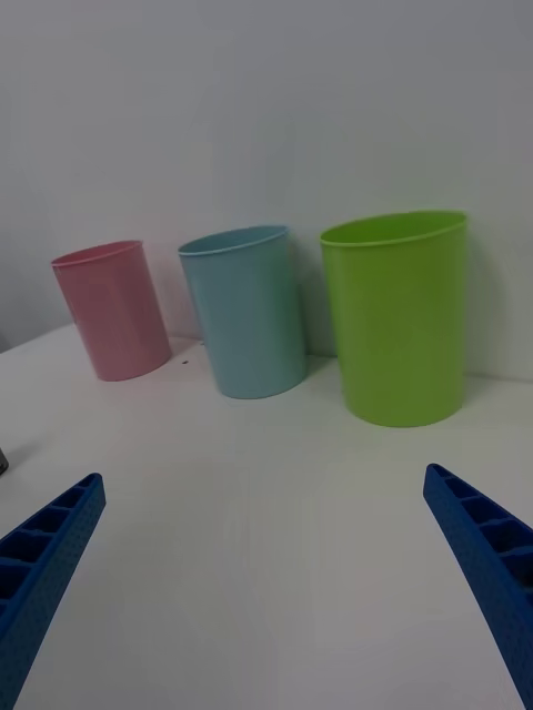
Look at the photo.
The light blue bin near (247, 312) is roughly 14.3 cm across.
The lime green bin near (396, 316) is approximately 13.8 cm in width.
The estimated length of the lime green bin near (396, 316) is 25.1 cm.
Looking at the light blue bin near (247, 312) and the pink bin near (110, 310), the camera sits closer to the light blue bin.
